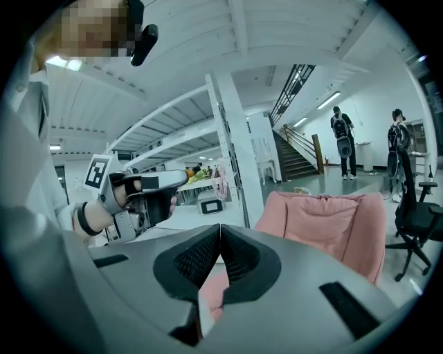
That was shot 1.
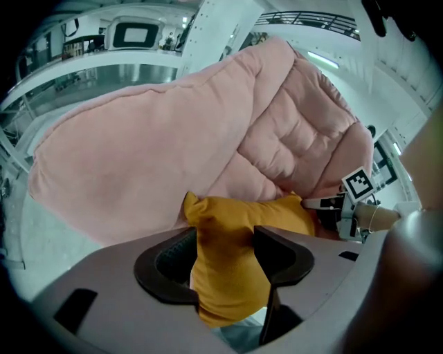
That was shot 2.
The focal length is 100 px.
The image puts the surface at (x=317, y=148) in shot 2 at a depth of 31.8 centimetres.
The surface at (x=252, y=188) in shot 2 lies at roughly 29.1 centimetres from the camera.
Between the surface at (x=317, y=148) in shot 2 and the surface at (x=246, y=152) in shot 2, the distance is 29.1 centimetres.
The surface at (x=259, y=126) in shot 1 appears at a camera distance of 316.8 centimetres.
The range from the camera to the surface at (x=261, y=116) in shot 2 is 31.6 centimetres.
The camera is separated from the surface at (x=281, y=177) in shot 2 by 36.1 centimetres.
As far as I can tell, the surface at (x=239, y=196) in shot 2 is 25.0 centimetres from the camera.
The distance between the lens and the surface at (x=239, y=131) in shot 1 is 115.6 centimetres.
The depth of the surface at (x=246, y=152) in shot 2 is 33.6 centimetres.
